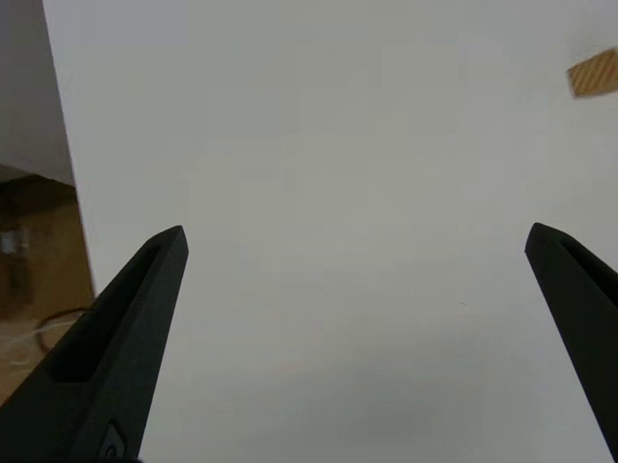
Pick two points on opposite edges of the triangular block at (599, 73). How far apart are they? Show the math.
Real span ~ 3.0 cm
Edges: (593, 56), (606, 93)
Span in the image = sqrt((606 - 593)**2 + (93 - 56)**2) = 39 px
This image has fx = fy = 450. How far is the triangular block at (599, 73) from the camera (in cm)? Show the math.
Depth = focal length * real span / span in the image = 450 * 3.0 / 39 = 34.6 cm
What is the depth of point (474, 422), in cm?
35.1
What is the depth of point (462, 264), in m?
0.360
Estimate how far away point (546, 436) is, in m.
0.345
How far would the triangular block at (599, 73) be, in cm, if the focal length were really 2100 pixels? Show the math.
Depth = focal length * real span / span in the image = 2100 * 3.0 / 39 = 161.5 cm
